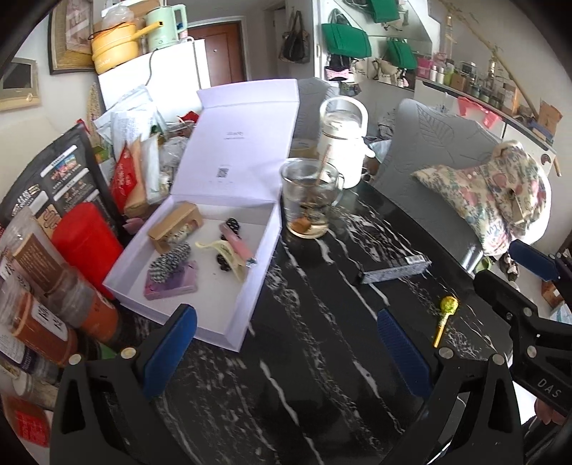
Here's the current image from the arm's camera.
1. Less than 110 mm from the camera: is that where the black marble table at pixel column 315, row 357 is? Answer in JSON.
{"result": false}
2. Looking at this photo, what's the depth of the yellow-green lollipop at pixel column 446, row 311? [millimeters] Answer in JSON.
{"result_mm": 236}
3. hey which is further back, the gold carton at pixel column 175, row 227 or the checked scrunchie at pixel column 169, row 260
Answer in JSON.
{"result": "gold carton"}
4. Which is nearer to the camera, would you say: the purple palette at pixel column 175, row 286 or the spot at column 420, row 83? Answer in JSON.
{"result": "purple palette at pixel column 175, row 286"}
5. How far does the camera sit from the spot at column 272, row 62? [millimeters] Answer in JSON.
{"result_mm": 2276}
